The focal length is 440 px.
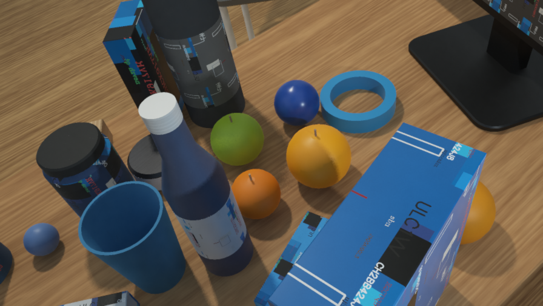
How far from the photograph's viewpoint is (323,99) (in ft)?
2.04

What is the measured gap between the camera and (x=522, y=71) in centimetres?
61.2

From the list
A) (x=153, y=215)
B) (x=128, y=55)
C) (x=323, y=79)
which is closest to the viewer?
(x=153, y=215)

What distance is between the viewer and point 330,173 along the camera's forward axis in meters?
0.51

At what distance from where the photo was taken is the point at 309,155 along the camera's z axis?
50.2 cm

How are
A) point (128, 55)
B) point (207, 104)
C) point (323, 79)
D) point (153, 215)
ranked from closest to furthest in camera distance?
point (153, 215) < point (128, 55) < point (207, 104) < point (323, 79)

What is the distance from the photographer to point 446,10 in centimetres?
75.1

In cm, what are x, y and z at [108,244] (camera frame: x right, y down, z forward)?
(-17.2, 9.6, 46.6)

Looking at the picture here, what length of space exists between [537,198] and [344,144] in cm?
22.1

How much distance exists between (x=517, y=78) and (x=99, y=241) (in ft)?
1.86

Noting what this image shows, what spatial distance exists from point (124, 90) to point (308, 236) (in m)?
1.67

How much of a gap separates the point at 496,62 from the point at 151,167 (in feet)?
1.65

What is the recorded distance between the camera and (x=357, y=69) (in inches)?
27.09

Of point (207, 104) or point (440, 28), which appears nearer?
point (207, 104)

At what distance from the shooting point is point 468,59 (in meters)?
0.65

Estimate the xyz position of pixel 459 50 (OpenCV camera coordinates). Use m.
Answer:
(0.281, -0.153, 0.662)

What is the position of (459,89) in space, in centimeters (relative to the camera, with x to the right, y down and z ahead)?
(25.9, -8.7, 60.9)

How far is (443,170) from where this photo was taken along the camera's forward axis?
296 millimetres

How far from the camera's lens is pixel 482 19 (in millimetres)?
703

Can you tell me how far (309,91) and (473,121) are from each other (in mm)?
215

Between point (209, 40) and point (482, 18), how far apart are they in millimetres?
445

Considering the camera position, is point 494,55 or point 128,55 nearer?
point 128,55
